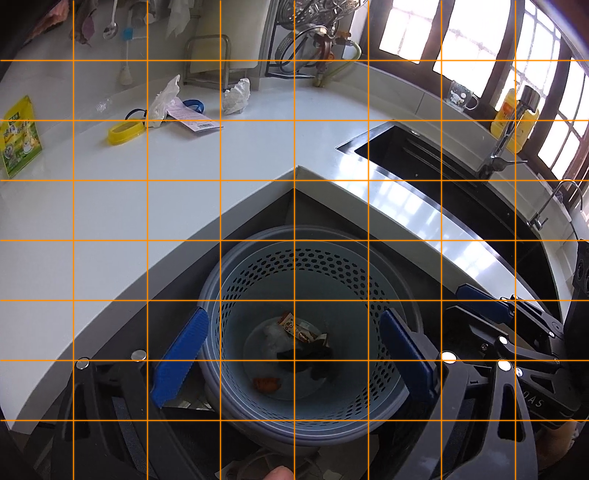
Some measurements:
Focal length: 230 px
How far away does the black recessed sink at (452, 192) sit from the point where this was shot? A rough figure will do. About 55 cm.
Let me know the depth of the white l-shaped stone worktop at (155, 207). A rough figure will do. It's 19 cm away.
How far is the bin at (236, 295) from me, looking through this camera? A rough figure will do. The depth is 30 cm.
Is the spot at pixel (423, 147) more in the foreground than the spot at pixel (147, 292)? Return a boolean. false
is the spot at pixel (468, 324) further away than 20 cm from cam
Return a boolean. false
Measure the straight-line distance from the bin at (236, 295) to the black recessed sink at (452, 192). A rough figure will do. Around 66 cm.
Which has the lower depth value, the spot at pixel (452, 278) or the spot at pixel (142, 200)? The spot at pixel (142, 200) is closest.
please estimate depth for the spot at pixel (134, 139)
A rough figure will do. That's 27 cm.
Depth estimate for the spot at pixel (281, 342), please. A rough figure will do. Roughly 43 cm from the viewpoint.
